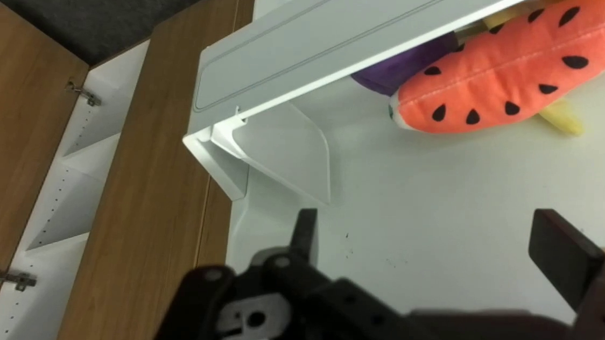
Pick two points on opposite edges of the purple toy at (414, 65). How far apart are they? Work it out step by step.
True size ≈ 6.7 cm
Endpoints: (365, 87), (455, 48)
Size in pixels = √((455 − 365)² + (87 − 48)²) = 98 px
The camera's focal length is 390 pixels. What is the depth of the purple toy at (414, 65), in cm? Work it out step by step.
Depth = focal length × true size / size in pixels = 390 × 6.7 / 98 = 26.7 cm
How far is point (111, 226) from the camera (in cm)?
90.3
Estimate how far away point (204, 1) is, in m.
1.29
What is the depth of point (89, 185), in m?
1.26
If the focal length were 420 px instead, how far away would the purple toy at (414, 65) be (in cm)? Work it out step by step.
Depth = focal length × true size / size in pixels = 420 × 6.7 / 98 = 28.7 cm
